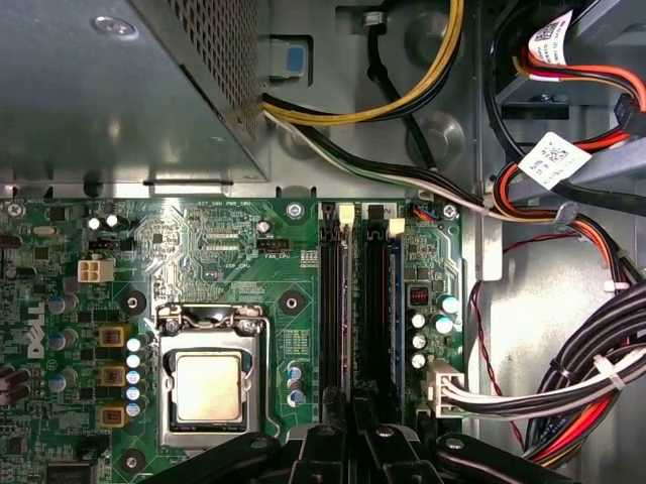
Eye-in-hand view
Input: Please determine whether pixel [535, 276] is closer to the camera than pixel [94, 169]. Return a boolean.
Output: false
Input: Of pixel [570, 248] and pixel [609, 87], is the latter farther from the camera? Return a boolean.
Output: false
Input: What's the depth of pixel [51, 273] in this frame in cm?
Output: 18.9
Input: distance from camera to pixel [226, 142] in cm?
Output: 12.7
